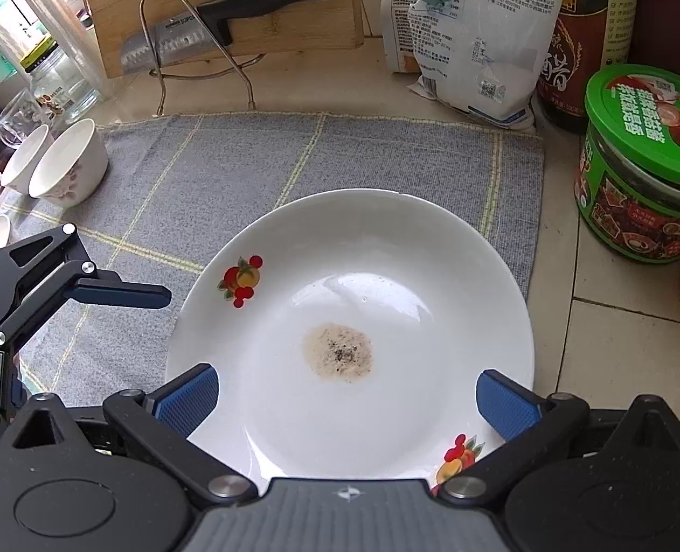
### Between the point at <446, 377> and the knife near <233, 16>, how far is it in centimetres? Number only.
31.6

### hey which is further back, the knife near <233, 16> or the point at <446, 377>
knife near <233, 16>

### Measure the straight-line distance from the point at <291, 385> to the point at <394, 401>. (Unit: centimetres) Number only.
5.2

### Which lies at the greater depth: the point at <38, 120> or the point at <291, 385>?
point at <38, 120>

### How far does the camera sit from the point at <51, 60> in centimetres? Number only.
43.2

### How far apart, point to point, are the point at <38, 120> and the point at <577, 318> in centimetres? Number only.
79.7

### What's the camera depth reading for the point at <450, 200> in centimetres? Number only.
24.8

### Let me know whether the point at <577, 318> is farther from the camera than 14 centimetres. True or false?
True

